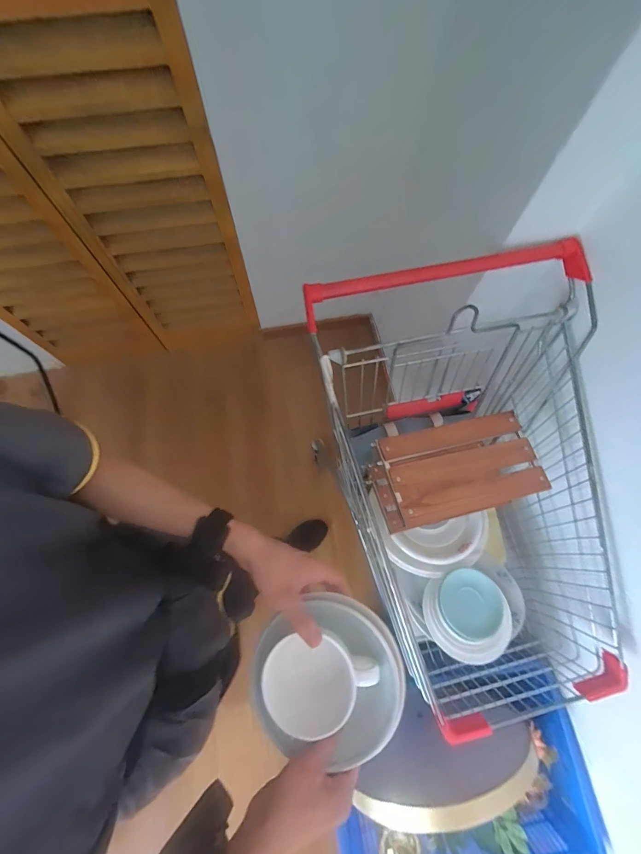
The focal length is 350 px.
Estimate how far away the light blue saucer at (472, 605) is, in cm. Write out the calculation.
Endpoints: (472, 568), (472, 642)
Real span: about 16.4 cm
Span in pixels = 642 - 568 = 74 px
Distance = focal length * real span / span in pixels = 350 * 16.4 / 74 = 77.6 cm
